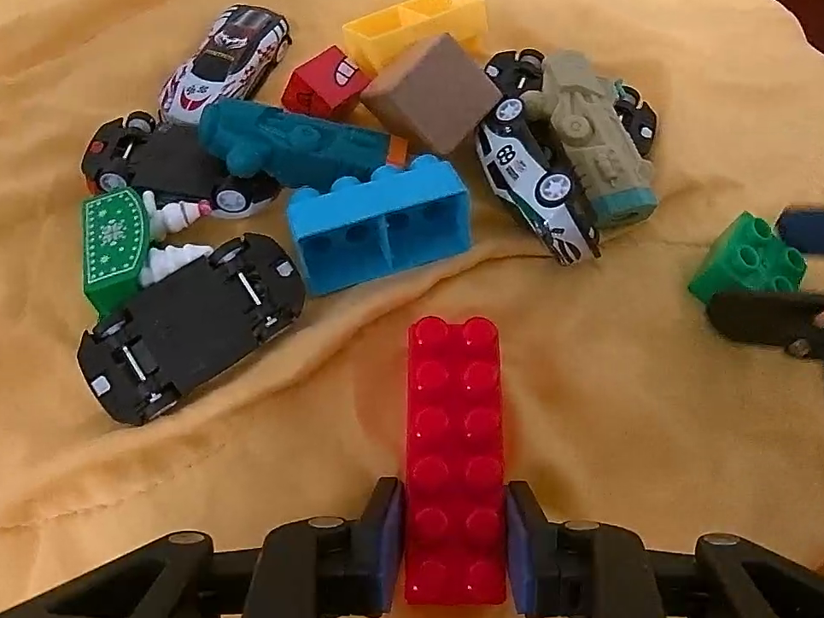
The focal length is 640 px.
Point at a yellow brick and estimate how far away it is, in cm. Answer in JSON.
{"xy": [415, 24], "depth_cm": 20.1}
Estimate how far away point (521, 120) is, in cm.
19.1
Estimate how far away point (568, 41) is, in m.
0.24
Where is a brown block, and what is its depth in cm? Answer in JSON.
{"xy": [432, 101], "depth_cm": 18.6}
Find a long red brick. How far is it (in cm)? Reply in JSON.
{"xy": [453, 404], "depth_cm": 15.2}
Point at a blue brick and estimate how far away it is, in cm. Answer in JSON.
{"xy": [381, 224], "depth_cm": 17.2}
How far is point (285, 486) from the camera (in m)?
0.16
